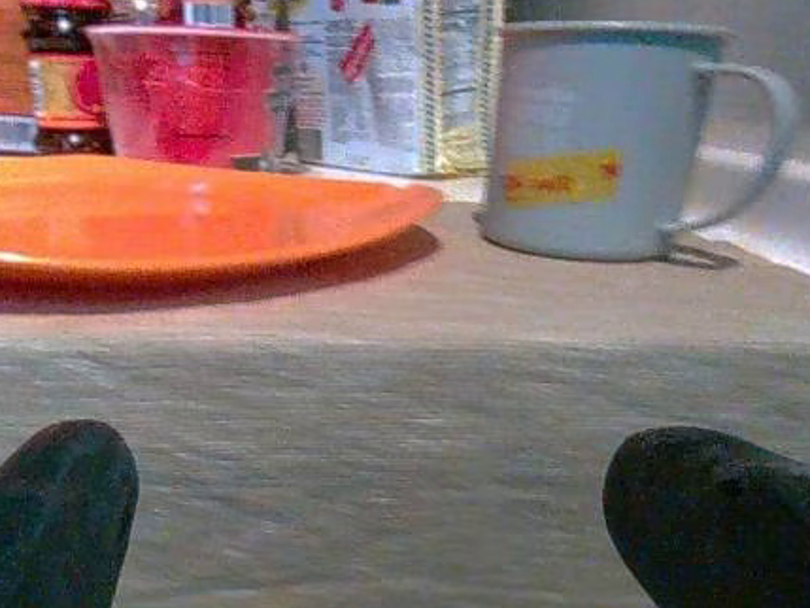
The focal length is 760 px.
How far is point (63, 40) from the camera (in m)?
0.505
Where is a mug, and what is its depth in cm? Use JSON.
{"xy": [605, 97], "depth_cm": 26.7}
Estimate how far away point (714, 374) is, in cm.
21.2
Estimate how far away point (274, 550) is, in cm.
22.6
